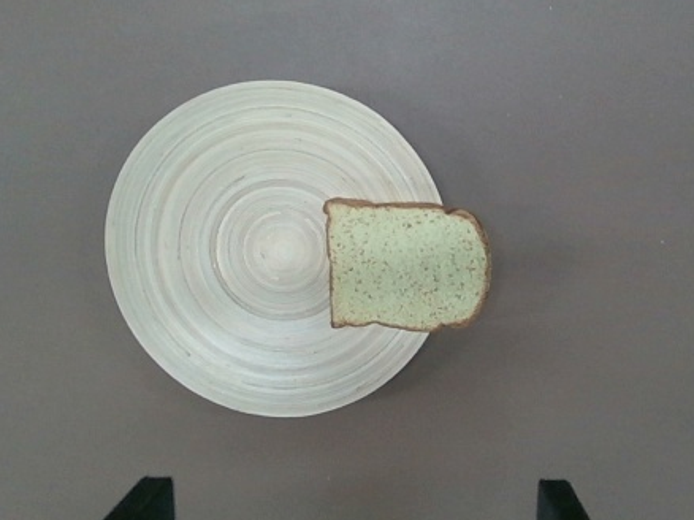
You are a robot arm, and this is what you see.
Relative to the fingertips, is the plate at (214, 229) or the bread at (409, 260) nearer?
the bread

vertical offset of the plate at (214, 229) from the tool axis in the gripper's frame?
up by 5.5 cm

